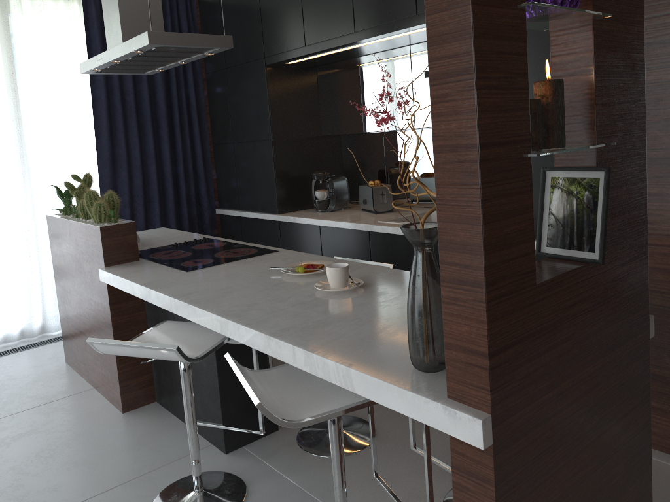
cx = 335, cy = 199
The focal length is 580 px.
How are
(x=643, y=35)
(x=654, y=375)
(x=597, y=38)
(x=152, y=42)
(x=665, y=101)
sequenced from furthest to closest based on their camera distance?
(x=152, y=42)
(x=654, y=375)
(x=665, y=101)
(x=643, y=35)
(x=597, y=38)

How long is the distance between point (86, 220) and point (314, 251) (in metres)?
1.53

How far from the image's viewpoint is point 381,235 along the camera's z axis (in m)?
3.51

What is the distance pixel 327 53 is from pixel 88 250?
76.9 inches

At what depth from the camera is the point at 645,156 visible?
4.99 feet

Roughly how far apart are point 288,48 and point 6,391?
2749 millimetres

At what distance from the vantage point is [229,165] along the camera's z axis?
4823 mm

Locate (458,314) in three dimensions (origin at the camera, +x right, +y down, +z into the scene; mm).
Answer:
(246, 229, 1149)

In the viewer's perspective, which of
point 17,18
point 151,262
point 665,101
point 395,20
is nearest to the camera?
point 665,101

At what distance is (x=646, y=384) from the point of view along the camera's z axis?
1579mm

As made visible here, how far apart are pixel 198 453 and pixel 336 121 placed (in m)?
2.81

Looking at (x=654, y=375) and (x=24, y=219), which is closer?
(x=654, y=375)

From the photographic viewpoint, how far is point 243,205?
4.73 metres

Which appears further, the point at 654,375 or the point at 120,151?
the point at 120,151

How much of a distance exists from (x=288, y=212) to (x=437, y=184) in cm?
332

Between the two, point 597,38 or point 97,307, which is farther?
point 97,307

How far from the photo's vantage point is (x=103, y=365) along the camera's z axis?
10.1 ft

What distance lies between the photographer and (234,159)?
15.6 ft

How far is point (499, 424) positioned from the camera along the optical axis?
1.14 meters

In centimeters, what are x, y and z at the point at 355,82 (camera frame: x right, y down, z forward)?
(15, -85, 422)

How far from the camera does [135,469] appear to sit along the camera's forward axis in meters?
2.41

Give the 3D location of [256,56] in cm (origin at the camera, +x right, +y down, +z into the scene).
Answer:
(-59, -107, 431)

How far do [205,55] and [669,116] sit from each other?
7.25ft
